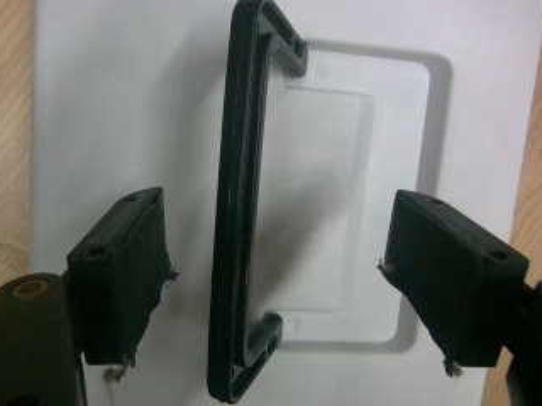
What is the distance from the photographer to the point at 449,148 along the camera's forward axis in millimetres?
140

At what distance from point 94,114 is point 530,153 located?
18.2cm

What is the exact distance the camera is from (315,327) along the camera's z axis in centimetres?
14.4

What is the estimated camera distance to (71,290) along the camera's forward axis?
6.7 centimetres

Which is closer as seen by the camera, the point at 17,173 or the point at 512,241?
the point at 17,173

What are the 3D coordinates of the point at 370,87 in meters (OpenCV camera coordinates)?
(0.035, -0.042, 0.136)

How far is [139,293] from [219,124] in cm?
6.9

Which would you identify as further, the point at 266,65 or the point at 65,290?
the point at 266,65

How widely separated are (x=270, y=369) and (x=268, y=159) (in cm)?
8.1

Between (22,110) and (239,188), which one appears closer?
(239,188)

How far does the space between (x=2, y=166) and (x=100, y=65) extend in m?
0.062

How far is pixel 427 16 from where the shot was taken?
0.133 m

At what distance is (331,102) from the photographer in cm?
13.4

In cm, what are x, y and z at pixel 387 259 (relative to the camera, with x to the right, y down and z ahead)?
(3.2, 1.6, 10.5)

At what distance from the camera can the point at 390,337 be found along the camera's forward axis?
0.490 ft

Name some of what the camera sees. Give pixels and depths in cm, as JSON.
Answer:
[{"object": "lid", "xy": [105, 102], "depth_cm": 12.2}, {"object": "handle", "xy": [236, 222], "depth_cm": 8.6}]

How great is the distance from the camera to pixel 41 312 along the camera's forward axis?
0.195 ft

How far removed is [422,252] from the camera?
88 mm
